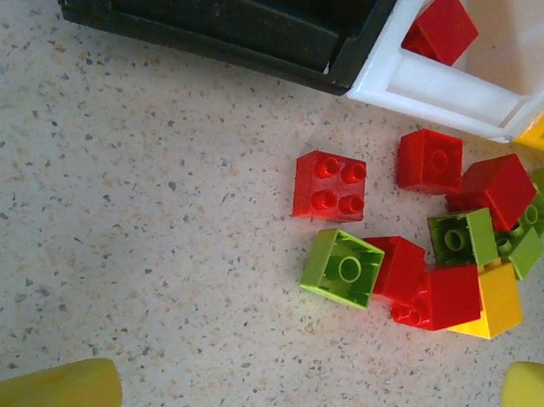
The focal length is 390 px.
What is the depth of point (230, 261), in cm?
18.8
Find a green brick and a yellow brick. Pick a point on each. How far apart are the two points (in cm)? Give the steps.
Green brick: pixel (342, 268), depth ~ 19.5 cm
Yellow brick: pixel (497, 283), depth ~ 22.8 cm
Difference in the image plane ~ 9.6 cm
Depth difference = 22.8 - 19.5 = 3.3 cm
Straight-line distance = sqrt(difference in the image plane**2 + depth difference**2) = sqrt(9.6**2 + 3.3**2) = 10.2 cm
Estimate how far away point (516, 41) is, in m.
0.231
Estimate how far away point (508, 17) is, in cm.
23.7
